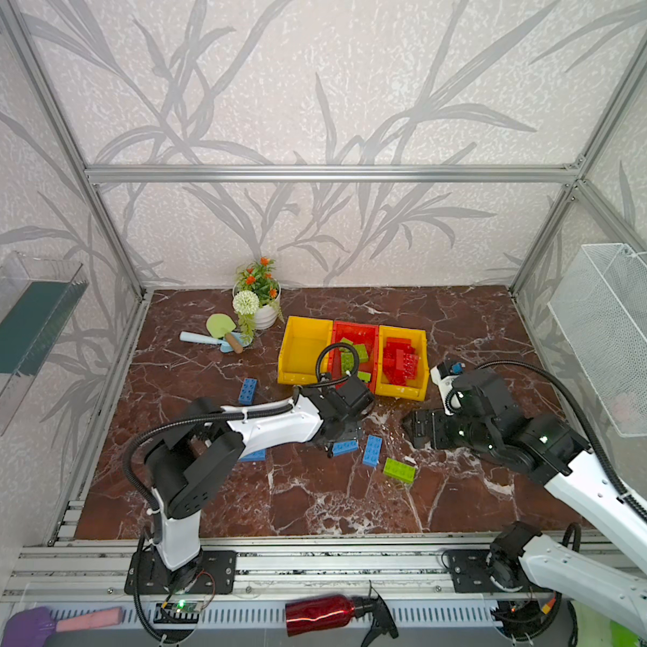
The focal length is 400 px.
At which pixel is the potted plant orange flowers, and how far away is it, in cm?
(256, 297), 101.0 cm
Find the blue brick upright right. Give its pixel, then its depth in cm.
(370, 458), 88.1 cm
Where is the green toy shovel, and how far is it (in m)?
(219, 326), 1.135 m
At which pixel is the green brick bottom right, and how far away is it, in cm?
(394, 468), 86.6 cm
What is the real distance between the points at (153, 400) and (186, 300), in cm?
34.6
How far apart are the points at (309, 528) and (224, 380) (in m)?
0.414
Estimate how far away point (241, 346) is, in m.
1.055
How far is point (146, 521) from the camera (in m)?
0.815
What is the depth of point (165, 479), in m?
0.484
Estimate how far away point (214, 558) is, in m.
0.770
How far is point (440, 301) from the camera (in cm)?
120.3
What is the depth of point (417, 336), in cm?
102.8
